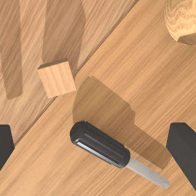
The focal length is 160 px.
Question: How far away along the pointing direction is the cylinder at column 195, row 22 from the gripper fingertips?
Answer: 1.1 centimetres

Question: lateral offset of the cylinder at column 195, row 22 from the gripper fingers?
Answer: Right: 6.1 centimetres

